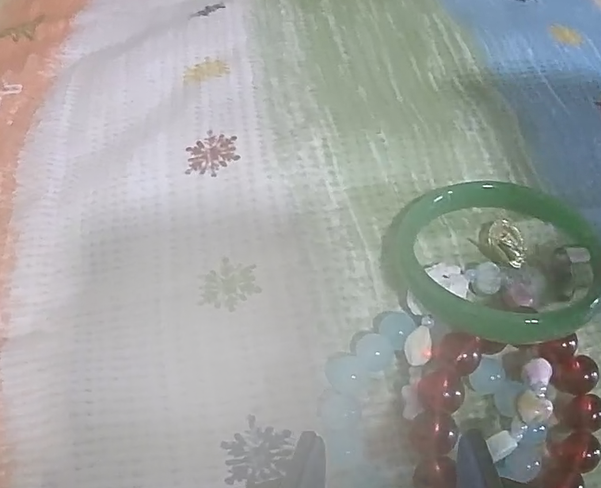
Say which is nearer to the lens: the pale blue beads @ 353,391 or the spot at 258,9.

the pale blue beads @ 353,391

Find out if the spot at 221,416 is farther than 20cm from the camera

no

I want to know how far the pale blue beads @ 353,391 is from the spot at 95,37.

25.2cm

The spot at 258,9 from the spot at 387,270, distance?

18.1cm

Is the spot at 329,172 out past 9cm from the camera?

yes

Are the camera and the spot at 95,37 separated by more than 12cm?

yes

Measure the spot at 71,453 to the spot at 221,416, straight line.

5.3cm

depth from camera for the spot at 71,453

13.3cm

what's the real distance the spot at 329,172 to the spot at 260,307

6.1cm

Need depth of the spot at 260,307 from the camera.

15.8cm

